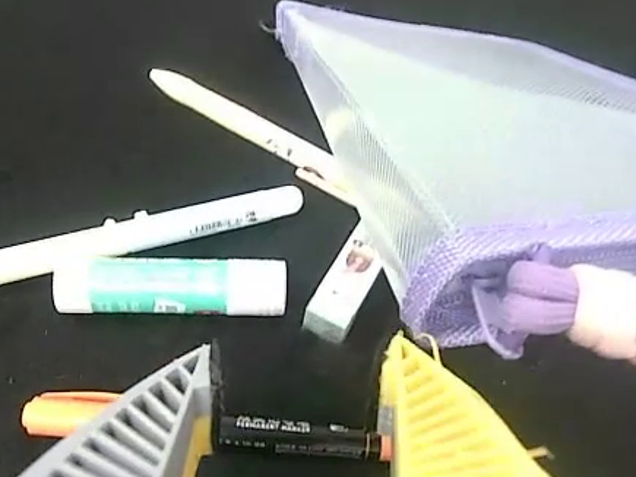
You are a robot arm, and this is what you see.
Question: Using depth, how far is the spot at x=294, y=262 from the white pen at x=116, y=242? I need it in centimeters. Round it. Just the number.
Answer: 7

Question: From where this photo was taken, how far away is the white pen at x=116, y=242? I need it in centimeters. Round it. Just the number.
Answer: 26

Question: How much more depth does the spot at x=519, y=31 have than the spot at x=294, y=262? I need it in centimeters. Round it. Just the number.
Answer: 10

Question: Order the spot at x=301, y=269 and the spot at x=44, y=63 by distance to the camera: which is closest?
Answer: spot at x=301, y=269

